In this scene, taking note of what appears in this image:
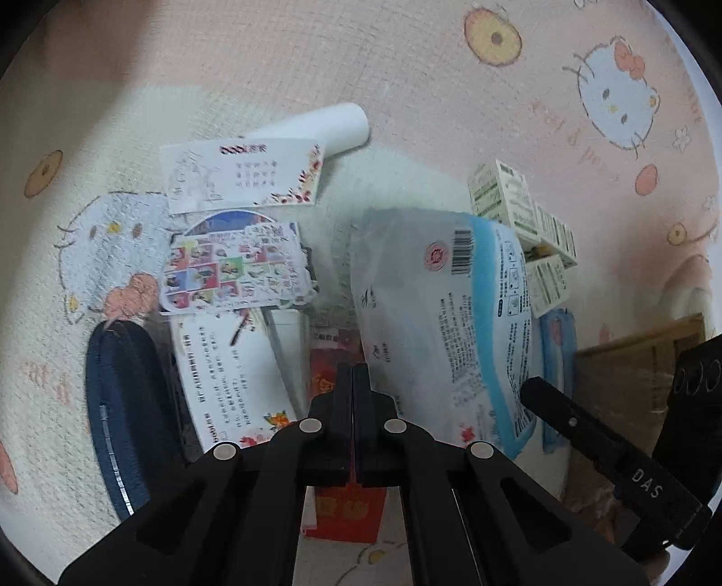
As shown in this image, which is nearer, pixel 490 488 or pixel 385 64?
pixel 490 488

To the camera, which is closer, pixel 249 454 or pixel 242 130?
pixel 249 454

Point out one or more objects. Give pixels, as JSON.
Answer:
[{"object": "red envelope", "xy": [344, 513]}, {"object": "dark blue oval case", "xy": [122, 415]}, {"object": "white paper roll", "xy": [326, 126]}]

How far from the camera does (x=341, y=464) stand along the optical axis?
67 mm

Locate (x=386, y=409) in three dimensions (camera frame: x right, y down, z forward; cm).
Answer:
(1.1, 3.9, 9.5)

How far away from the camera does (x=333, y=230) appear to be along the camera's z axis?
234mm

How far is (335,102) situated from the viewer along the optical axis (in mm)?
230

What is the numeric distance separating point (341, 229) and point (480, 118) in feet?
0.662

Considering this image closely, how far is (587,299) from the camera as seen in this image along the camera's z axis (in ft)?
1.132

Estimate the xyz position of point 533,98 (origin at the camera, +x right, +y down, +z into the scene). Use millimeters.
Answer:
(196, -226, 199)

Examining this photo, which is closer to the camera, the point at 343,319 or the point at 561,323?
the point at 343,319

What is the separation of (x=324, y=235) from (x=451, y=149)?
0.181 meters

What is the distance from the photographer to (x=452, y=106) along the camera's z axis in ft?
0.742

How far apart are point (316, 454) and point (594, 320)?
49.2 cm

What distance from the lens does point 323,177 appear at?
0.244m

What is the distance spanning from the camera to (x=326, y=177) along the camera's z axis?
0.245 m

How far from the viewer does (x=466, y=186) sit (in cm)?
29.8

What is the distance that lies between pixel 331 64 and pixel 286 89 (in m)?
0.053
